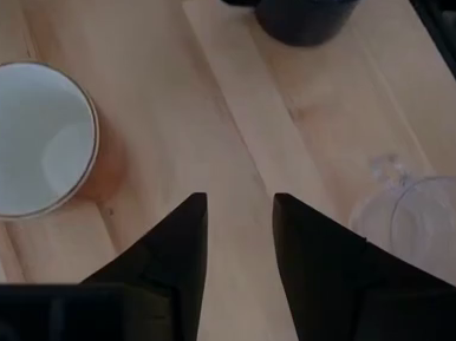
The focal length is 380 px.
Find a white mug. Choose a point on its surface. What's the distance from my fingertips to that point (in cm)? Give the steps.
Where the fingertips would meet: pixel (247, 215), depth ≈ 11.0 cm
White mug: pixel (18, 133), depth ≈ 22.2 cm
Forward = object depth - fingertip depth = 22.2 - 11.0 = 11.2 cm
Right of the fingertips ≈ -12.3 cm
Down from the fingertips ≈ -2.8 cm
Total distance = √(forward² + right² + down²) = √(11.2² + (-12.3)² + (-2.8)²) = 16.9 cm
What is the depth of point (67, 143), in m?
0.33
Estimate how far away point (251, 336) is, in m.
0.30
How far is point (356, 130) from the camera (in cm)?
33.4
